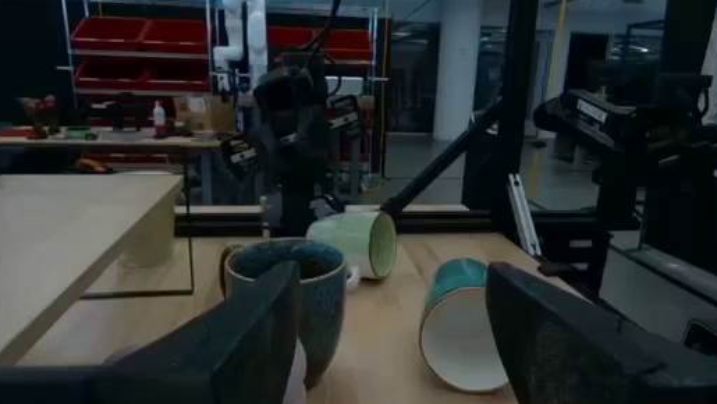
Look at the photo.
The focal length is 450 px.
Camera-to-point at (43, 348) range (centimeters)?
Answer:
43.4 cm
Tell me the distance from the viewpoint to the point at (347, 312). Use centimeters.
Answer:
52.4 cm
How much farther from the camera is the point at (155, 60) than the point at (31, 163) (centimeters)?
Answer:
97.2 cm
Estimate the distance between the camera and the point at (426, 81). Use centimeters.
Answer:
483.3 cm
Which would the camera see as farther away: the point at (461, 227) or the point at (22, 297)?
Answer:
The point at (461, 227)
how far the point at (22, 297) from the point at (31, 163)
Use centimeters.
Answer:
308.9 cm
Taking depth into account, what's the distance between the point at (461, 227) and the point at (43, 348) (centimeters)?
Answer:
63.9 cm
